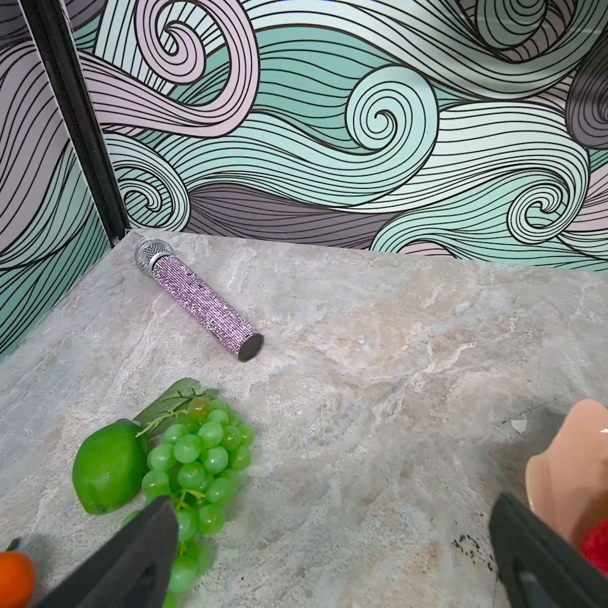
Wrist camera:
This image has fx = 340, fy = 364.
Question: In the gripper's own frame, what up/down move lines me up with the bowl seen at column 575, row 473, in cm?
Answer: down: 15.1 centimetres

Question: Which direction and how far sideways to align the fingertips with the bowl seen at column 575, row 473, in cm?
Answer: right: 20.3 centimetres

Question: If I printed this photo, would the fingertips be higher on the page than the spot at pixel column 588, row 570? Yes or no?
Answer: yes

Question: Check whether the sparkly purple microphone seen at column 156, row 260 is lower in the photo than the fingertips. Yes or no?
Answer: no

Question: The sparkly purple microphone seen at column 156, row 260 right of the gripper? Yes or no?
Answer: no

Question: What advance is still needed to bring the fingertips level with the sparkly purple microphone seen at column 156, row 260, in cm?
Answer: 37.2 centimetres

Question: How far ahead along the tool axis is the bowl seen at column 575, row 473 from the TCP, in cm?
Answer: 13.2 centimetres

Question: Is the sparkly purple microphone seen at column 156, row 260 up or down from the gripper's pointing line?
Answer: down

